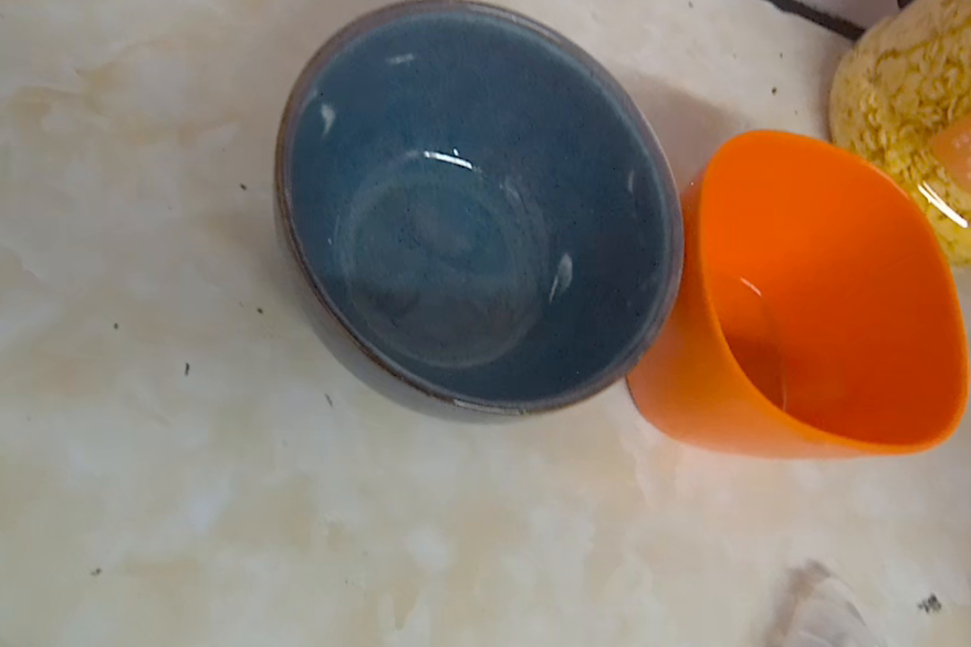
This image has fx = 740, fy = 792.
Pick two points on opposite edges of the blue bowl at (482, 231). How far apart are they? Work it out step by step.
Physical size: about 13.1 cm
Opposite edges: (315, 295), (640, 116)
Size in the image = sqrt((640 - 315)^2 + (295 - 116)^2) = 371 px
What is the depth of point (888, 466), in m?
0.33
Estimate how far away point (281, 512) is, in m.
0.25
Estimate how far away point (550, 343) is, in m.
0.27
